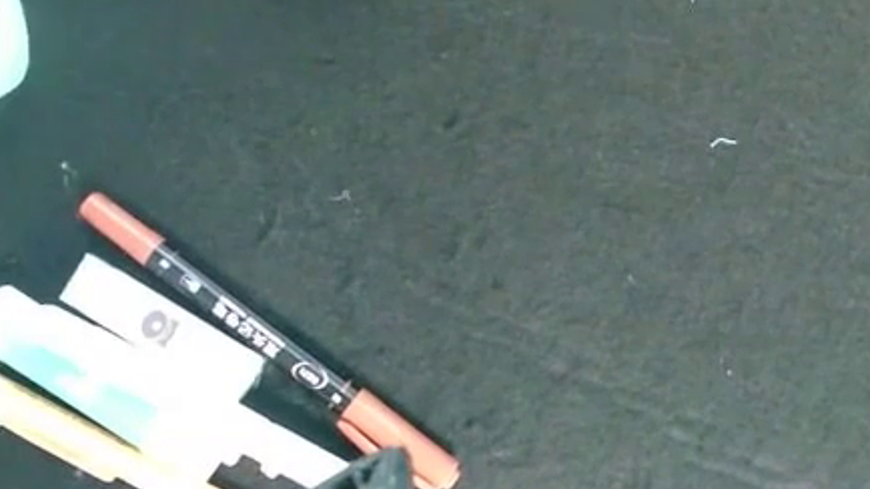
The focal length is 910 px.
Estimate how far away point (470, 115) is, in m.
0.308
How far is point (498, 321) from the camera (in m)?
0.303
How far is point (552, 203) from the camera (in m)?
0.307
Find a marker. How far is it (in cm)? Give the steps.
Position in the image: (369, 423)
Edges: (86, 197), (449, 487)
Size in the image = √((449 - 86)² + (487 - 197)²) = 465 px
Actual size ≈ 14.8 cm
Depth = focal length · actual size / size in the image = 910 · 14.8 / 465 = 29.0 cm
